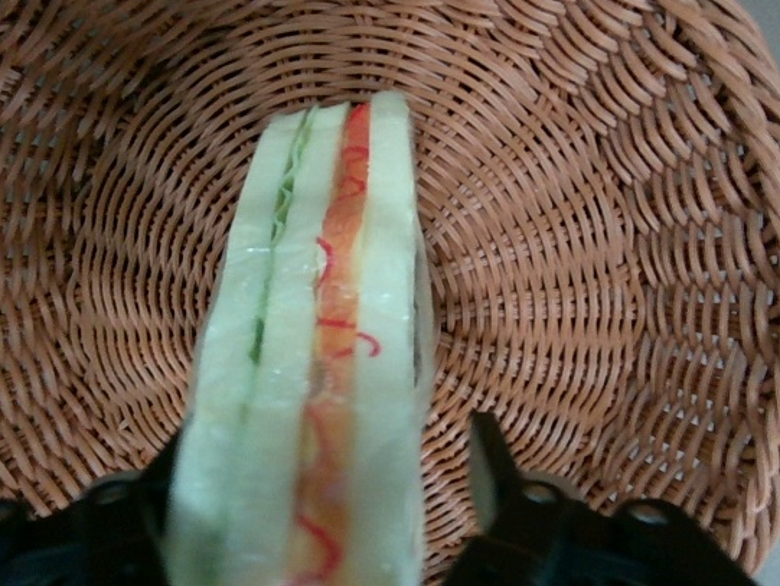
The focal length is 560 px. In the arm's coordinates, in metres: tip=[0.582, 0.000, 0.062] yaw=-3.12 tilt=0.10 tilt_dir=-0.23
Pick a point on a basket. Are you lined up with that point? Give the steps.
Basket: pixel (614, 185)
Going straight down, the gripper lands at: (347, 430)
Error right in the picture ≈ 0.087 m
Error up in the picture ≈ 0.068 m
Picture right, in the arm's axes = (cos(yaw), sin(yaw)) = (cos(-3.12), sin(-3.12)) = (-1.000, -0.022)
Picture up, in the arm's axes = (-sin(yaw), cos(yaw)) = (0.022, -1.000)
Move = error right × picture right + error up × picture up = 0.087 × (-1.000, -0.022) + 0.068 × (0.022, -1.000) = (-0.086, -0.070) m
Target = tip + move = (0.582, 0.000) + (-0.086, -0.070) = (0.496, -0.070) m
Distance to move = √((-0.086)² + (-0.070)²) = 0.111 m
Lined up (within 0.02 m)? 0.111 ≥ 0.02, so no
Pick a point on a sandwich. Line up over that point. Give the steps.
Sandwich: pixel (322, 374)
Going straight down, the gripper lands at: (347, 430)
Error right in the picture ≈ 0.002 m
Error up in the picture ≈ 0.031 m
Picture right, in the arm's axes = (cos(yaw), sin(yaw)) = (cos(-3.12), sin(-3.12)) = (-1.000, -0.022)
Picture up, in the arm's axes = (-sin(yaw), cos(yaw)) = (0.022, -1.000)
Move = error right × picture right + error up × picture up = 0.002 × (-1.000, -0.022) + 0.031 × (0.022, -1.000) = (-0.001, -0.031) m
Target = tip + move = (0.582, 0.000) + (-0.001, -0.031) = (0.581, -0.031) m
Distance to move = √((-0.001)² + (-0.031)²) = 0.031 m
Lined up before the move (within 0.02 m)? 0.031 ≥ 0.02, so no
